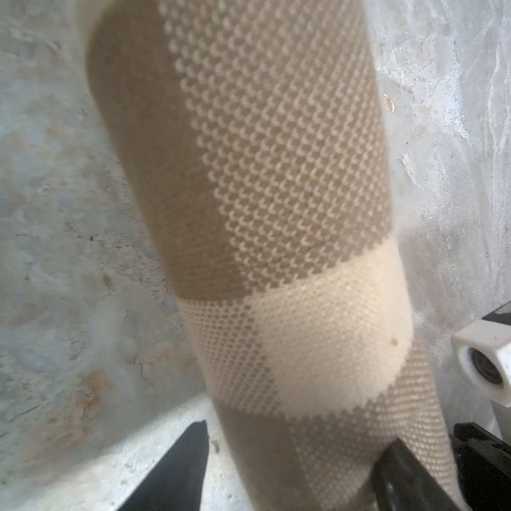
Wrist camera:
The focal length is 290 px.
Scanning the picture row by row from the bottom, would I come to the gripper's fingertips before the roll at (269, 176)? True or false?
True
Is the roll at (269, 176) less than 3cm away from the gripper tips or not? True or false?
False
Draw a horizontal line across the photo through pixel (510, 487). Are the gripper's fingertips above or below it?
Above
